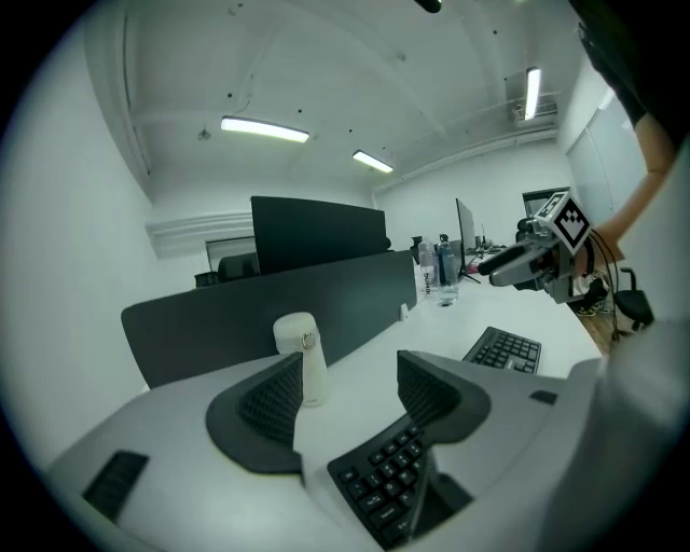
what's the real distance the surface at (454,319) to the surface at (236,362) Estimated: 0.612 meters.
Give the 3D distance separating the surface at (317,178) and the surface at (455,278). Close to 3.842 meters.
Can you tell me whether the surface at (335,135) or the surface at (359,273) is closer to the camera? That's the surface at (359,273).
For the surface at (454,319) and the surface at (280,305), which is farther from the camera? The surface at (454,319) is deeper.
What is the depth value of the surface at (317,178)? Looks like 3.483 meters.
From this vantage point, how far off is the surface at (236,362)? Somewhere near 0.237 meters.
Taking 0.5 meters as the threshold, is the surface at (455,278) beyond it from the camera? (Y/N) Y
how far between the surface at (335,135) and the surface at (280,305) The distance is about 3.518 meters.
